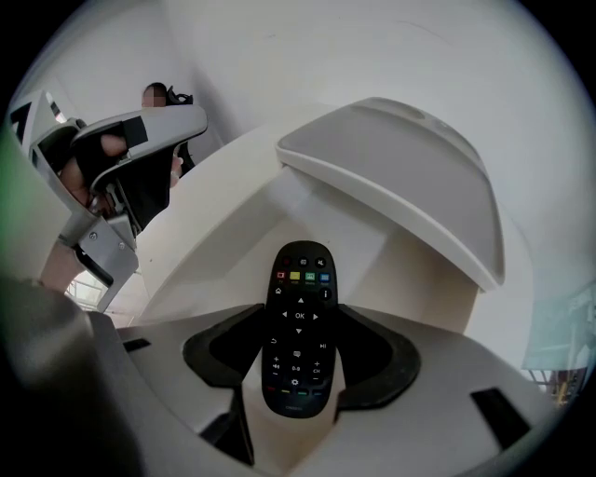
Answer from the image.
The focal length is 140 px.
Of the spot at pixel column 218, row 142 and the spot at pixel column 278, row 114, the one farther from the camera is the spot at pixel column 218, row 142.
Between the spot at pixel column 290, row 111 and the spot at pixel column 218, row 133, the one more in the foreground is the spot at pixel column 290, row 111.
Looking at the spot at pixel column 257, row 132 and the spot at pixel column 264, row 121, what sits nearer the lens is the spot at pixel column 257, row 132.
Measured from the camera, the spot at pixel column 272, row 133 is 265 mm away.
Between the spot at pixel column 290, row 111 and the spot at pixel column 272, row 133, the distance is 344 mm.
